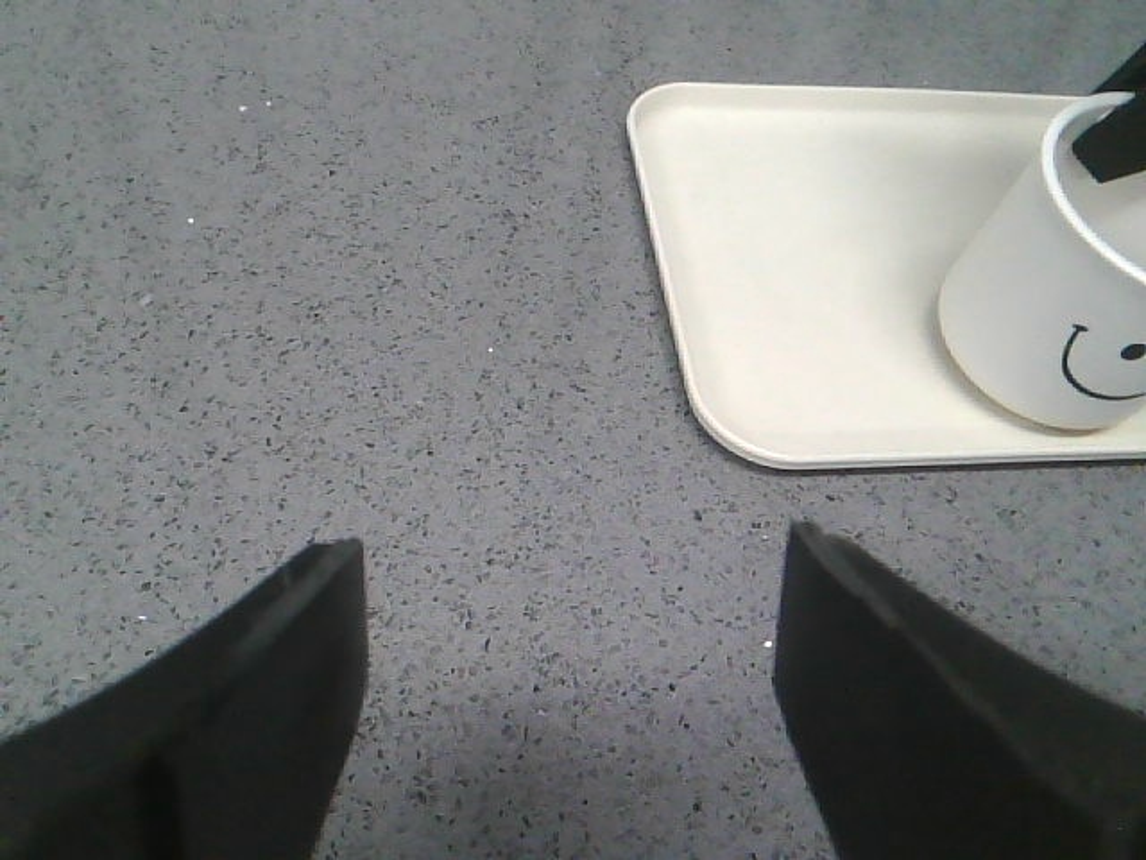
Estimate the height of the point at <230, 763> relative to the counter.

about 17.7 cm

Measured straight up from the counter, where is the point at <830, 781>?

about 15.9 cm

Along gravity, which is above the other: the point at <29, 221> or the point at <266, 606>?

the point at <266, 606>

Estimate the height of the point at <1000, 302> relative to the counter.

about 4.8 cm

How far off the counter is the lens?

about 26.2 cm

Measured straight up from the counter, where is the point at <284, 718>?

about 16.9 cm

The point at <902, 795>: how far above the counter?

about 17.5 cm

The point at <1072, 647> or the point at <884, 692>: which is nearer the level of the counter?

the point at <1072, 647>

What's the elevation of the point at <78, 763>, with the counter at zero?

about 19.0 cm

